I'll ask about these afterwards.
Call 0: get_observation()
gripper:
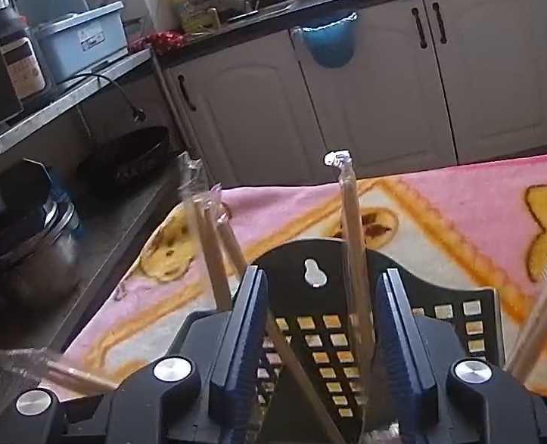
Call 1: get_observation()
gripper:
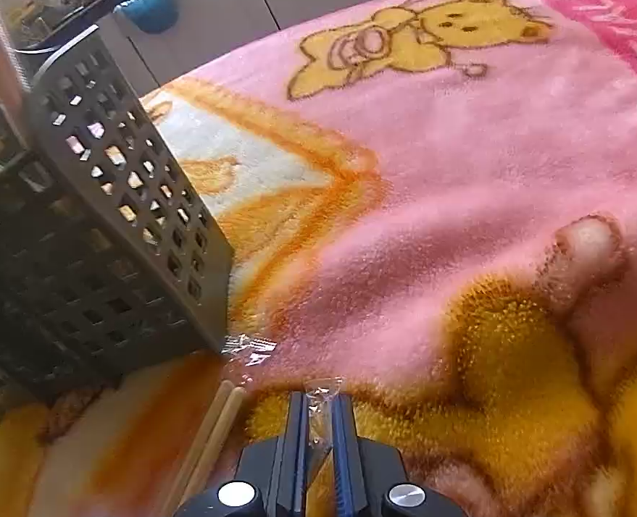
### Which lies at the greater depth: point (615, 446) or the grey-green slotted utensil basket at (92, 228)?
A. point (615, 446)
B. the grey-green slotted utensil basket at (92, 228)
B

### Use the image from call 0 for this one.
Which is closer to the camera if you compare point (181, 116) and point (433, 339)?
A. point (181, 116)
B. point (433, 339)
B

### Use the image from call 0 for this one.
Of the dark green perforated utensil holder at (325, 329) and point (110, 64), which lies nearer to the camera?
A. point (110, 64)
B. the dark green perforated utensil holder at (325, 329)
B

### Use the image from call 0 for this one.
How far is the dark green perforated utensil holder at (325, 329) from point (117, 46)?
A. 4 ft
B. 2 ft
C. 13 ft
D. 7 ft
A

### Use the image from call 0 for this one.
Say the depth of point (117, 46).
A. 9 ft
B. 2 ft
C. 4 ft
C

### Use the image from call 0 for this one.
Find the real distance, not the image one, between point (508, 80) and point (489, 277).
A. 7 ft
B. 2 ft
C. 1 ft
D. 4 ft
D

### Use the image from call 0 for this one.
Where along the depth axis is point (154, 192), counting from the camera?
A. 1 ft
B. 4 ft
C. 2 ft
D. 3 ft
B

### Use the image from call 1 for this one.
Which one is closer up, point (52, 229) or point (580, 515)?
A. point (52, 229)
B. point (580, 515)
B

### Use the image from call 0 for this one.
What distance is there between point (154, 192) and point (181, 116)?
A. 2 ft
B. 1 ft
B

